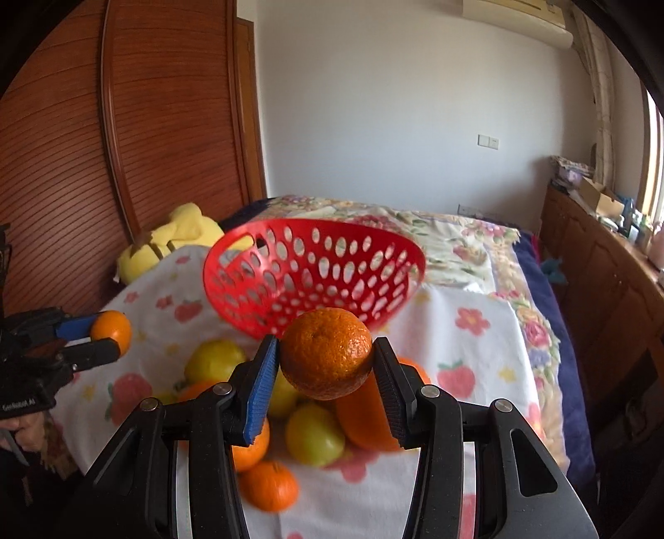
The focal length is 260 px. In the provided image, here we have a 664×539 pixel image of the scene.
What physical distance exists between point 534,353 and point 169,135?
1454 mm

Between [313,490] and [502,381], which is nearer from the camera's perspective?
[313,490]

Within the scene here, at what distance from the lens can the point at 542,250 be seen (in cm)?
138.3

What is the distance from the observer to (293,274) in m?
0.375

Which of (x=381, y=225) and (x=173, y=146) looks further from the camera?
(x=381, y=225)

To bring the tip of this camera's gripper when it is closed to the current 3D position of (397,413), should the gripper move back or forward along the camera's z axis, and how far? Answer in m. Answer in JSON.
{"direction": "back", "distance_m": 0.057}

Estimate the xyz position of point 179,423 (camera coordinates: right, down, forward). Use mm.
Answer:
(-47, 48, 62)

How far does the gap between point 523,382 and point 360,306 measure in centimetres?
24.3

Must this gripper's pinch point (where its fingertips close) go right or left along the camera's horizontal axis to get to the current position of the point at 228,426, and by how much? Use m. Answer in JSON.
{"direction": "left", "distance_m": 0.030}

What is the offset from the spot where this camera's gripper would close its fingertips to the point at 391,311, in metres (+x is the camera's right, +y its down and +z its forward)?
(0.052, -0.006, 0.069)

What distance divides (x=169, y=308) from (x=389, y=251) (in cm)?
34.4

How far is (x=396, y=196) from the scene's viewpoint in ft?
6.574

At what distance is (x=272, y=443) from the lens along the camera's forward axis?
194 millimetres

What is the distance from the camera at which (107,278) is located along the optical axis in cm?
68.4

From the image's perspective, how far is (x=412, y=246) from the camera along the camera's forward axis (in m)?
0.281

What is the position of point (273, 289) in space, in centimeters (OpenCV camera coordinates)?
(-7.3, 2.2, 35.7)

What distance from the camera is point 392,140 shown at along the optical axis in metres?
1.747

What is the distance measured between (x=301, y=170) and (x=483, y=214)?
1633 mm

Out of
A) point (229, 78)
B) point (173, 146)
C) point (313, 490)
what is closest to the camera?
point (313, 490)

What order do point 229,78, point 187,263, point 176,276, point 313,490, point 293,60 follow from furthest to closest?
point 293,60 → point 229,78 → point 187,263 → point 176,276 → point 313,490

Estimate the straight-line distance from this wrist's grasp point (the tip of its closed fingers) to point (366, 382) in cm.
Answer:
6.1

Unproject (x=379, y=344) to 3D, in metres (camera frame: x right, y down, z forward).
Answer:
(0.024, 0.031, 0.108)

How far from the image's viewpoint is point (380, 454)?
0.597 feet

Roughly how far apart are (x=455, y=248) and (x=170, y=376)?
1077mm

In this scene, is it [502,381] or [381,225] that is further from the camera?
[381,225]

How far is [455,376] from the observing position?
24.2cm

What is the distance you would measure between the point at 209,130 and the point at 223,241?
0.990 metres
